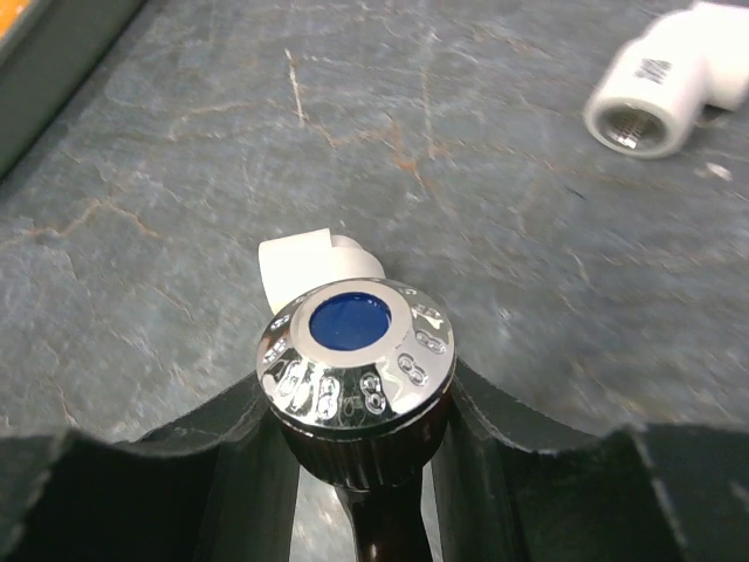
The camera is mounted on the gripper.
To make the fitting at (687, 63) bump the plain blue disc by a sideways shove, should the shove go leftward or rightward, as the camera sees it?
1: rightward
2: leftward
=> 2: leftward
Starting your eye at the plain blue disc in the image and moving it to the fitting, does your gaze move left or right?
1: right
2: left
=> 1: right
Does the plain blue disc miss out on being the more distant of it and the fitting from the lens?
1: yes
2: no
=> 1: yes
